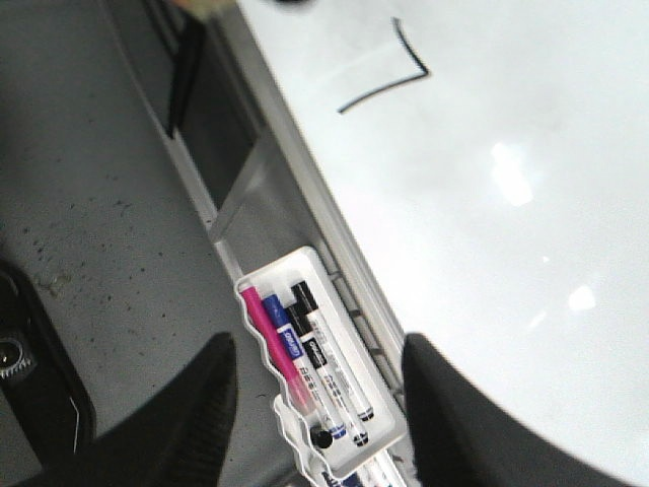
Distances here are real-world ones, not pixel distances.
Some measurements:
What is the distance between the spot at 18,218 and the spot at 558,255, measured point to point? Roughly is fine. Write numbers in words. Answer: One hundred seven centimetres
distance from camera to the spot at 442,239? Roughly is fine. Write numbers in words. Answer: Thirty-one centimetres
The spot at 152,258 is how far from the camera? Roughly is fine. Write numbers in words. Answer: One hundred ten centimetres
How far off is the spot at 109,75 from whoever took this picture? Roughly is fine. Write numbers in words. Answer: One hundred eighteen centimetres
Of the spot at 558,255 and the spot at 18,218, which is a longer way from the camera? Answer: The spot at 18,218
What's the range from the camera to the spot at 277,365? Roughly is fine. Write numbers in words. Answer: Forty-five centimetres
